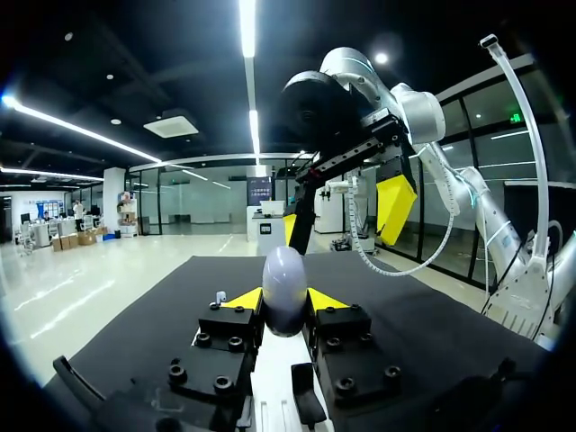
i need the depth for pixel (192, 186)
(Unit: meters)
4.71
Pixel (392, 313) vs pixel (402, 241): is the first one farther from the camera? Answer yes or no.
no
Distance of pixel (282, 224) from the lens, in meters?
2.58
Let me know the depth of pixel (158, 251). (Unit: meters)
2.98
What's the distance to pixel (191, 303) from the camera position, in meters?
0.32
